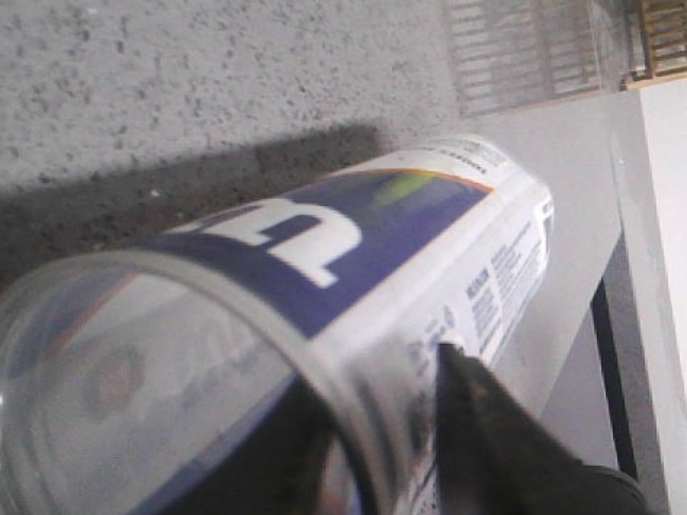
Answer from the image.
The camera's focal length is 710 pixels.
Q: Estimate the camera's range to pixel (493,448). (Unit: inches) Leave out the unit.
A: 3.5
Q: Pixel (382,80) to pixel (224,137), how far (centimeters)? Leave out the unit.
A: 12.3
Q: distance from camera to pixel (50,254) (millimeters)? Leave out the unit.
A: 156
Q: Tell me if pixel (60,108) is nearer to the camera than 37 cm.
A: yes
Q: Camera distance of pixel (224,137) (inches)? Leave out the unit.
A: 8.3
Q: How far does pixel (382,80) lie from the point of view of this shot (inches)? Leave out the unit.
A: 12.3
